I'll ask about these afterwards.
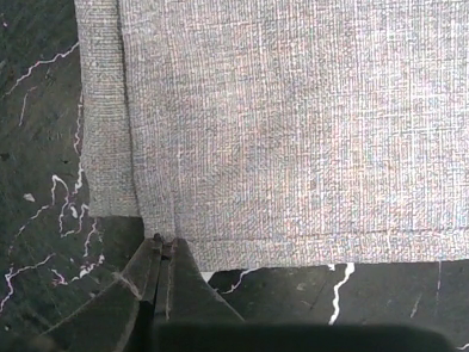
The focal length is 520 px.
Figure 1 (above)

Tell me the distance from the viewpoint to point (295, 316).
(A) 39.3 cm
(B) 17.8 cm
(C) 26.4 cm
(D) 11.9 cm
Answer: (B)
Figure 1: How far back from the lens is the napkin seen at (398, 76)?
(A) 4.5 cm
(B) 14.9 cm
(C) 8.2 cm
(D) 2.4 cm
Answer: (B)
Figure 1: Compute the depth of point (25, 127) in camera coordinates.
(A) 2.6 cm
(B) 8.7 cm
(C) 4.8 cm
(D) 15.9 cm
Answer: (D)
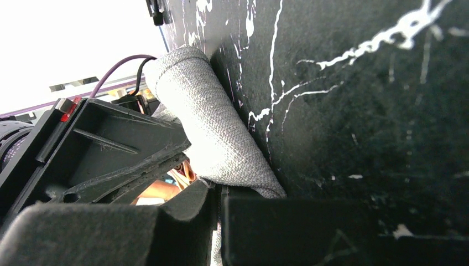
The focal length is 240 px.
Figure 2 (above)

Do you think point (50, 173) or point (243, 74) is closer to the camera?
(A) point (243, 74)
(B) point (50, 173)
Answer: (A)
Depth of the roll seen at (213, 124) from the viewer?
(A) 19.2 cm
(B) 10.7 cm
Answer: (B)
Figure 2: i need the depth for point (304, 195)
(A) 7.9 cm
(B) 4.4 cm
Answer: (A)
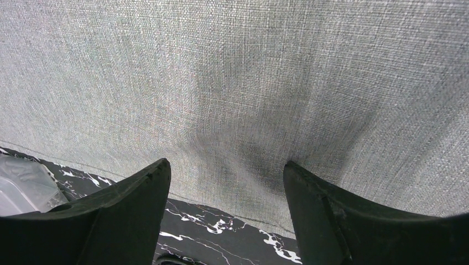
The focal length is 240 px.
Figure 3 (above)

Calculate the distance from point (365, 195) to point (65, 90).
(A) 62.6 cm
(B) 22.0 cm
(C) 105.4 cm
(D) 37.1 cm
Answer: (B)
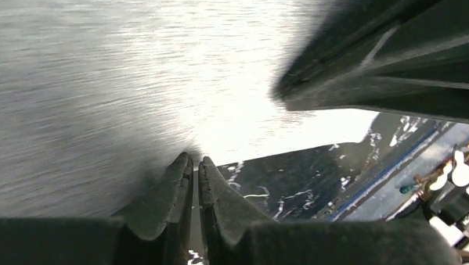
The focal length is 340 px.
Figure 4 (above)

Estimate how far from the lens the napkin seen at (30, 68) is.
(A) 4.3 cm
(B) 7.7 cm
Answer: (B)
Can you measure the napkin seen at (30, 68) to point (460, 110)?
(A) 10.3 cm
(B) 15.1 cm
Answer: (B)
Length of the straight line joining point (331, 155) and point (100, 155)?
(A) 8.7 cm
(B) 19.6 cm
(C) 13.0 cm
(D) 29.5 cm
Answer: (B)
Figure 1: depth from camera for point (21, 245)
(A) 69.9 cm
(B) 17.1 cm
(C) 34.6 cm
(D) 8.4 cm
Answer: (B)
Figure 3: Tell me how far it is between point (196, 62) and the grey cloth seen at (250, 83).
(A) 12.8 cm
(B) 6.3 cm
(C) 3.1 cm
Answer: (C)
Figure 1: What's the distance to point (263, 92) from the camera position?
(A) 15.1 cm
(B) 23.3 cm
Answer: (A)
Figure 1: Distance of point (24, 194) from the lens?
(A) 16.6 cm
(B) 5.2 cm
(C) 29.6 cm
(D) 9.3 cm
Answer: (A)
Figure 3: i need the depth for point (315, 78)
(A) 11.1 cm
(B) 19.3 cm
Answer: (A)
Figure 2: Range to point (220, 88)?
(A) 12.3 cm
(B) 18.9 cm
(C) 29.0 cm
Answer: (A)
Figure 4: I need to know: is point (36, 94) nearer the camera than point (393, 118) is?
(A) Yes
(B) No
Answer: (A)
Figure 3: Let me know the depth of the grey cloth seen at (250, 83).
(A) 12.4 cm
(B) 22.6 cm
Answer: (A)
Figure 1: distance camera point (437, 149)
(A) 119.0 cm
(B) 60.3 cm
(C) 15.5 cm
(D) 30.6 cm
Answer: (C)
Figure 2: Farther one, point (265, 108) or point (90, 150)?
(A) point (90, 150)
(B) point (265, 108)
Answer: (A)
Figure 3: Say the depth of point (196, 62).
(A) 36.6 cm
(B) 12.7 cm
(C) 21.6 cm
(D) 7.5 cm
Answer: (B)
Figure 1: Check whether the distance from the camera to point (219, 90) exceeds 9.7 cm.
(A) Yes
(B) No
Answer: (A)
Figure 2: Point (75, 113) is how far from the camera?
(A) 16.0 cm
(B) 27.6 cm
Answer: (A)
